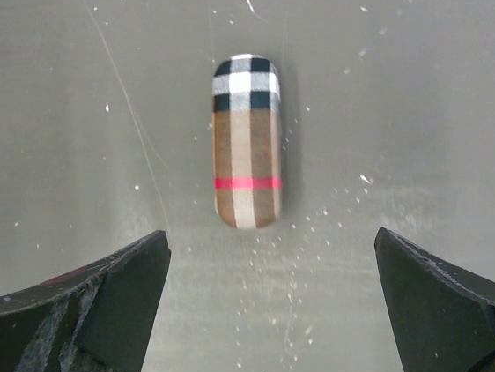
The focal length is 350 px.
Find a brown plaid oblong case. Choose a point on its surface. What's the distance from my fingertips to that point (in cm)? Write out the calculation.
Where the fingertips would meet: at (273, 236), depth ≈ 14.9 cm
Brown plaid oblong case: at (245, 80), depth ≈ 30.6 cm
Ahead = object depth − fingertip depth = 30.6 − 14.9 = 15.7 cm
Right of the fingertips ≈ -2.9 cm
Down from the fingertips ≈ -11.7 cm
Straight-line distance = √(ahead² + right² + down²) = √(15.7² + (-2.9)² + (-11.7)²) = 19.8 cm
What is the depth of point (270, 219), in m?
0.31
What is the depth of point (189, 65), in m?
0.35
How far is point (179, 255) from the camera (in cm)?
35.0
